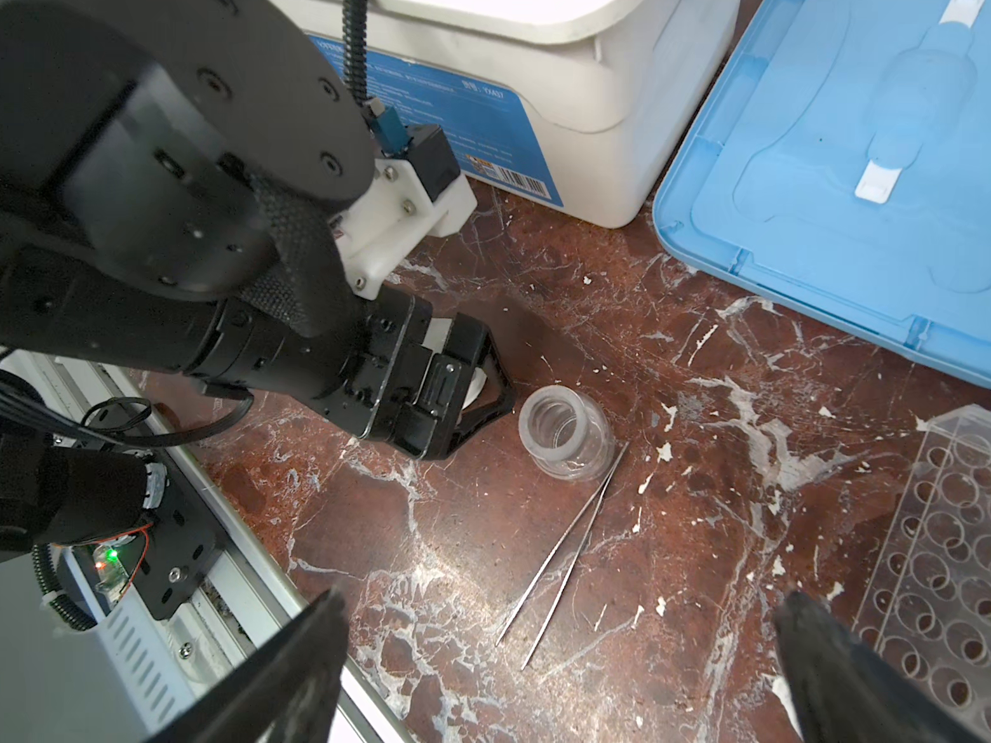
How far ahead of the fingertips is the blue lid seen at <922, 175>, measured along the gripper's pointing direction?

It's 22.7 cm.

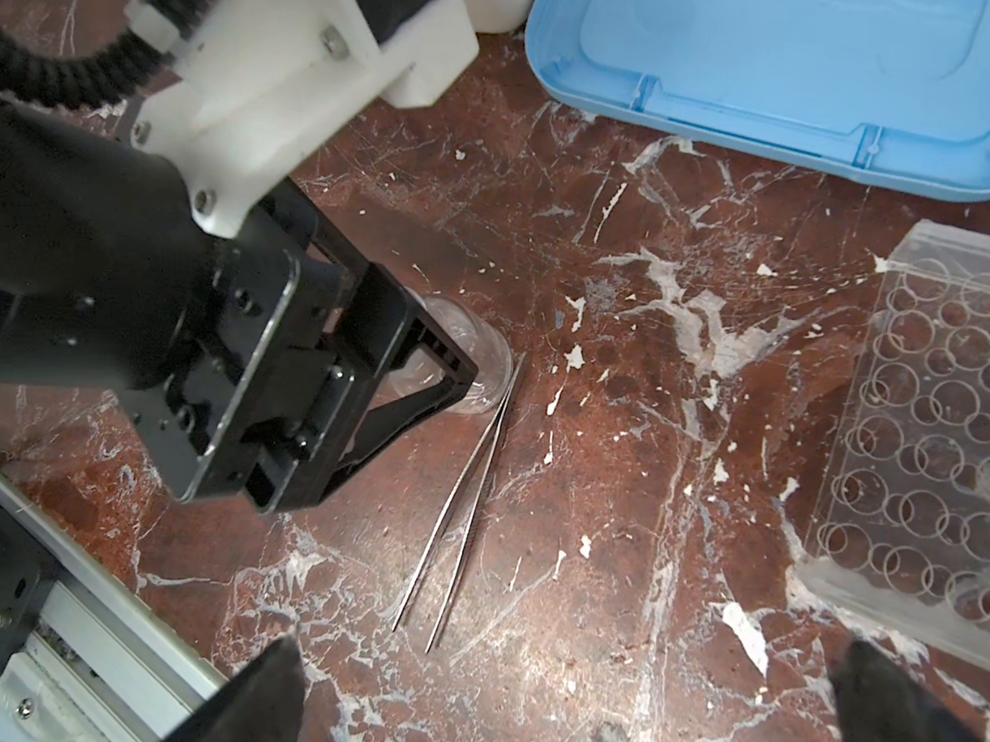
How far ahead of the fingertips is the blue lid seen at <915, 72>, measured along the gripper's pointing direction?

It's 20.3 cm.

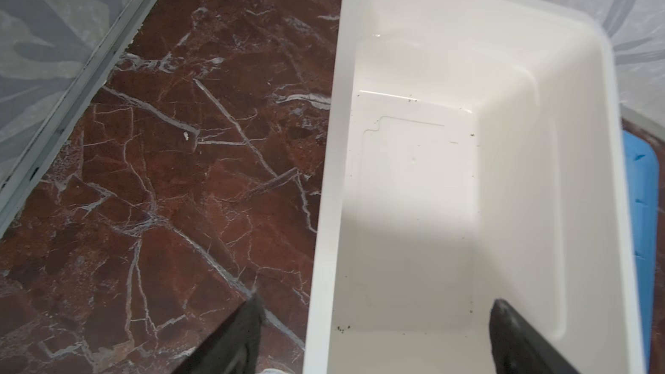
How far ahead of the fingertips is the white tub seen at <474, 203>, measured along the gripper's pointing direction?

It's 25.1 cm.

